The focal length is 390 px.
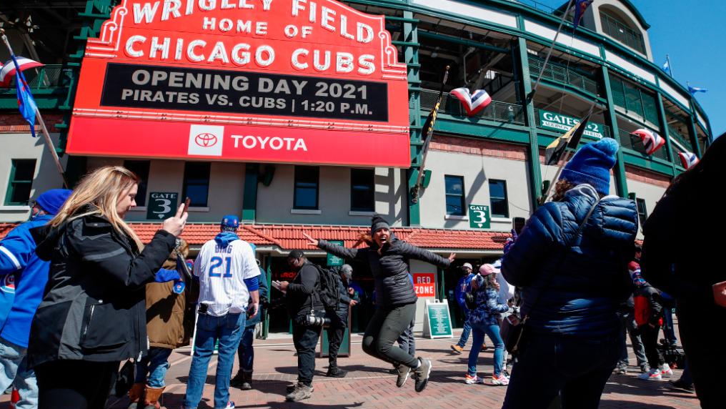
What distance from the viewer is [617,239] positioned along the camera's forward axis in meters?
2.04

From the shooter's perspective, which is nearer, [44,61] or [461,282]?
[461,282]

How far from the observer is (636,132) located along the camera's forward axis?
1956 centimetres

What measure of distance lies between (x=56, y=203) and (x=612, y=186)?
20489mm

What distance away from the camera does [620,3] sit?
24649mm

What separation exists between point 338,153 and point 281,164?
2.17 m

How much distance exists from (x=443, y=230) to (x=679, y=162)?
1999cm

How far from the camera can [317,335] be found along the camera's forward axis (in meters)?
5.09

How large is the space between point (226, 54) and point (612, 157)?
1382cm

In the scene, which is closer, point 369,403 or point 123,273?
point 123,273

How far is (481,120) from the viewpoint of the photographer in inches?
628

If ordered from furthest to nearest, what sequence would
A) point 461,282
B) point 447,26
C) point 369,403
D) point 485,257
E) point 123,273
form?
1. point 447,26
2. point 485,257
3. point 461,282
4. point 369,403
5. point 123,273

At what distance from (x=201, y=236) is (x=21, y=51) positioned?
12.9 metres

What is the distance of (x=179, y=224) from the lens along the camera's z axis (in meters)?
2.31

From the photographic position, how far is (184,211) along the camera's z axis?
2533 mm

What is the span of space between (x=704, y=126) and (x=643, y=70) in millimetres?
11710

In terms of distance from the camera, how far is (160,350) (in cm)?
434

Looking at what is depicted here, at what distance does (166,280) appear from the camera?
4.23 m

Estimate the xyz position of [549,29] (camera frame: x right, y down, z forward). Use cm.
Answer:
(904, -851, 1916)

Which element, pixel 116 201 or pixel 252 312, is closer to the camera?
pixel 116 201

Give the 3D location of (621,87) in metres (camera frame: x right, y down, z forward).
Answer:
(14.11, -6.40, 21.71)

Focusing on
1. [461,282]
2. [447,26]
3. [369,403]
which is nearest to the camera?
[369,403]

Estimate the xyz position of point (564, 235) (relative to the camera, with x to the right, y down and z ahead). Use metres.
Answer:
(1.01, 0.16, 2.00)
